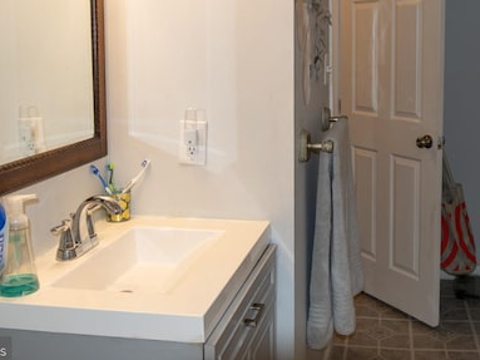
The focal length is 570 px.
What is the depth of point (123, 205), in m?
1.620
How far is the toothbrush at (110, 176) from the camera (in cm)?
165.6
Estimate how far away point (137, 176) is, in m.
1.676
